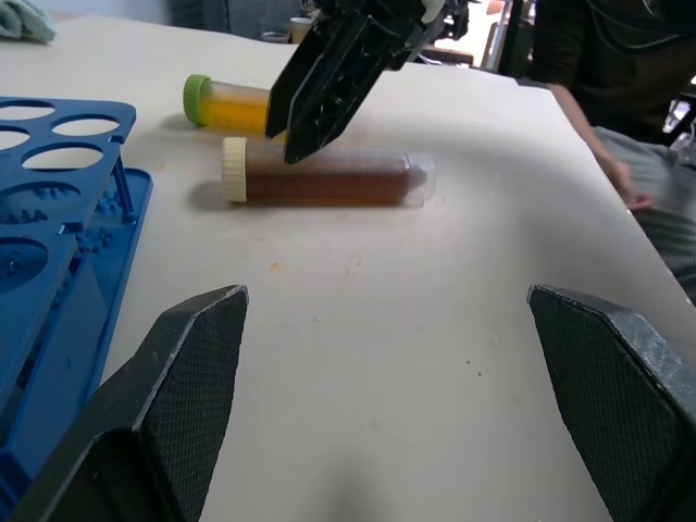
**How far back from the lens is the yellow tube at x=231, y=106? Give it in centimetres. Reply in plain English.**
The yellow tube at x=231, y=106 is at a depth of 29.4 centimetres.

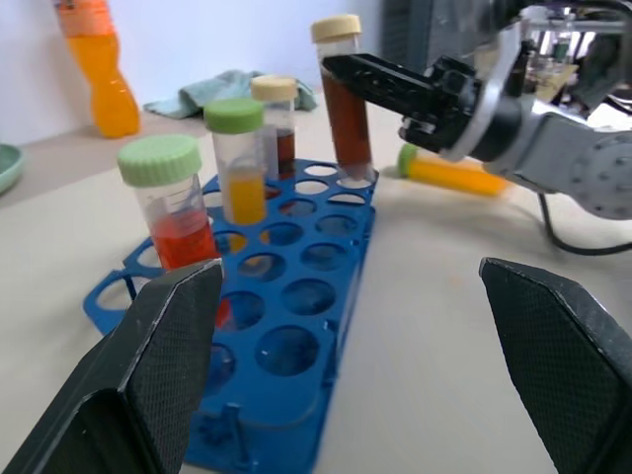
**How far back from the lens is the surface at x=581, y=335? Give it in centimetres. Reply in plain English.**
The surface at x=581, y=335 is at a depth of 6.4 centimetres.

